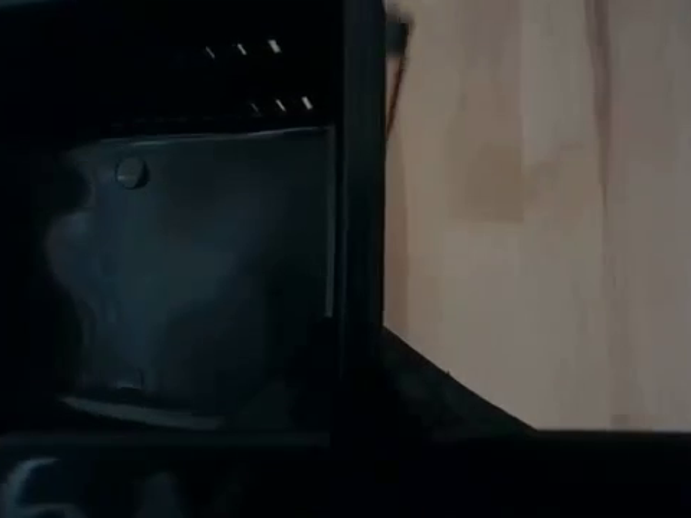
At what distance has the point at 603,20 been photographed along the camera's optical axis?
1.016 ft

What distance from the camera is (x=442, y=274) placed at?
271mm

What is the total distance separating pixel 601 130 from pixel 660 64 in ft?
0.198

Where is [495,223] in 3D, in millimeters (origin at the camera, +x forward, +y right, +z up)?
(279, 87, 20)

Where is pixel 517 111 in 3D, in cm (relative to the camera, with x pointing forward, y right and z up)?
(29.5, 10.5, 9.1)

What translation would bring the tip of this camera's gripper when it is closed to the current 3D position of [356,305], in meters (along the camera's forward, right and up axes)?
(-0.017, 0.000, 0.011)

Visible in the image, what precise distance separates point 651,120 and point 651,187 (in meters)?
0.044

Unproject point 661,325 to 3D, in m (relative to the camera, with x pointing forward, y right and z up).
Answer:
(0.267, 0.173, -0.037)

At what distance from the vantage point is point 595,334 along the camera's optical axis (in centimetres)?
26.5

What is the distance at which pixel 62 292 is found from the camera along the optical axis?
245 millimetres

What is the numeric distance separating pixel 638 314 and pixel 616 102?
0.130 m

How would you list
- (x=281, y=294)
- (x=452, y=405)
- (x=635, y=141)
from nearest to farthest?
(x=452, y=405), (x=281, y=294), (x=635, y=141)

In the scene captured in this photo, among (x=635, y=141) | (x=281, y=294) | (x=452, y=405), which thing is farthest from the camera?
(x=635, y=141)

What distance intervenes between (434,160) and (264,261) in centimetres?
12.3

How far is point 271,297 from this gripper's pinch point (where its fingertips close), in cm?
13.1

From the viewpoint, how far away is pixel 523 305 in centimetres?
26.8

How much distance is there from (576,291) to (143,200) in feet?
0.803

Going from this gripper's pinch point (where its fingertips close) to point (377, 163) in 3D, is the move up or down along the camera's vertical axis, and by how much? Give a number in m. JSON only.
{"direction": "up", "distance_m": 0.040}

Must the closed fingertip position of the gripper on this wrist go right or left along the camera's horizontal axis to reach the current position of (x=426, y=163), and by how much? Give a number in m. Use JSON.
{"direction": "right", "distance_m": 0.047}

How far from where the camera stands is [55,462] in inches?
1.25

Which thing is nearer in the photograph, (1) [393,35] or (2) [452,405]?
(2) [452,405]

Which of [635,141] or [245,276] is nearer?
[245,276]

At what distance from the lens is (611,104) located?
29.7cm

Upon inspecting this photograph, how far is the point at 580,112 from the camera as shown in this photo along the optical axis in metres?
0.295

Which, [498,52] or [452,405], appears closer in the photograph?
[452,405]

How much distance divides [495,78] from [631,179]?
3.94 inches

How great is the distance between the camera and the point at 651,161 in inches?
11.37
